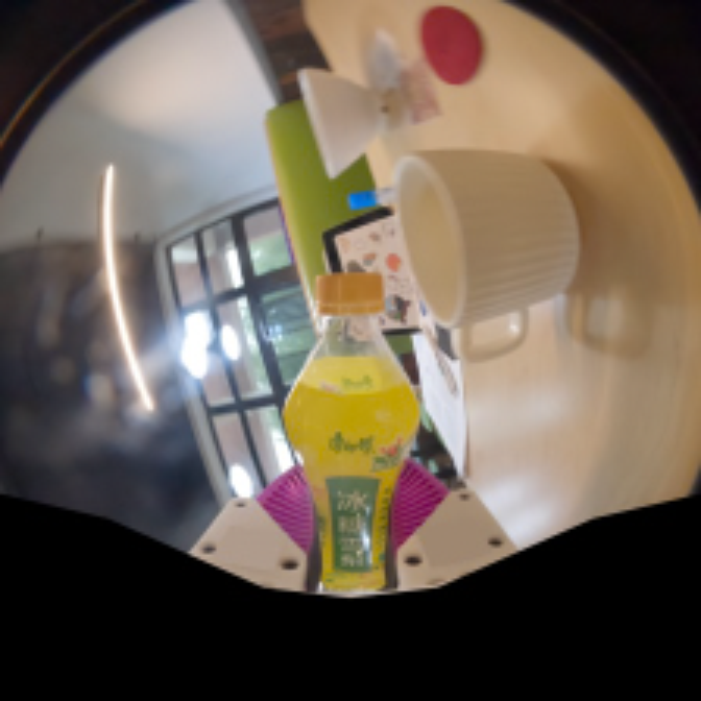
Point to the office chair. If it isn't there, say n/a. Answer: n/a
